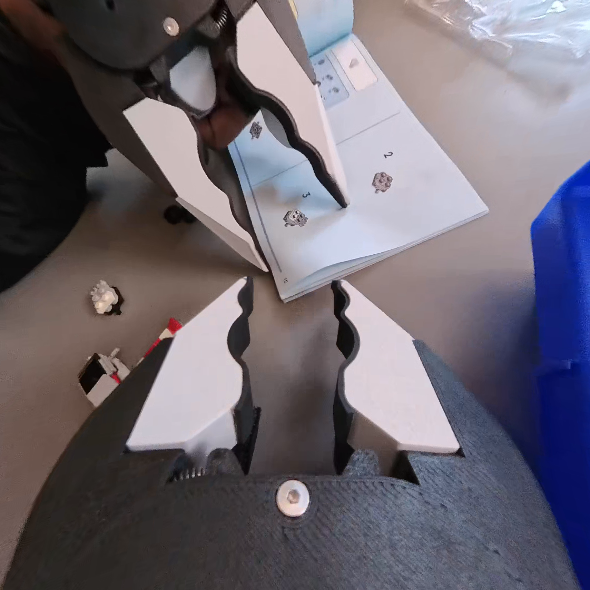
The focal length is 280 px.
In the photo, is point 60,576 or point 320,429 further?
point 320,429

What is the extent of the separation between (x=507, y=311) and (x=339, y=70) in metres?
0.214

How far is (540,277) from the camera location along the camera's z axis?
0.363ft

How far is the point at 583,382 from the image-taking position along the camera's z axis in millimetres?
82

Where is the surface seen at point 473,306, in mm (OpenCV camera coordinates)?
(92, 7, 143)

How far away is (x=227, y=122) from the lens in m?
0.184

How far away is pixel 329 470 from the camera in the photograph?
135mm

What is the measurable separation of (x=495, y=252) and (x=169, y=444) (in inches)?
6.68

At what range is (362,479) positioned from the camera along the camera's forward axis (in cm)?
5.2

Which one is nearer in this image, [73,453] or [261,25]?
[73,453]

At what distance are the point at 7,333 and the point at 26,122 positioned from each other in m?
0.170

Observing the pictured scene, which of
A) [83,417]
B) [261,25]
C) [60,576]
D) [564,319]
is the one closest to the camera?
[60,576]

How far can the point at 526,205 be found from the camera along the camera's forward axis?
15.3 centimetres

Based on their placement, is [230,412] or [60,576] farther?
[230,412]

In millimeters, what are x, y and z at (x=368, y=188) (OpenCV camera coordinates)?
(48, -68, 185)

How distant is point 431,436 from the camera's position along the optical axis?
0.064 metres

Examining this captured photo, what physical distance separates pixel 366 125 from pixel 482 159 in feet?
0.258

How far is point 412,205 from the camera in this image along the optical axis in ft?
0.563

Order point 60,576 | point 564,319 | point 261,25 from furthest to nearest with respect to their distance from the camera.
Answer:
point 261,25 > point 564,319 > point 60,576

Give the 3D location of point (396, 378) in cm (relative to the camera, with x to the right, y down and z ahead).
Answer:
(2.9, 2.5, 8.0)

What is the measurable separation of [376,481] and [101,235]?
28.3 centimetres

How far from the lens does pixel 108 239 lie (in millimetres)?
242

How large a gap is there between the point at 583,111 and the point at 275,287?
0.201m
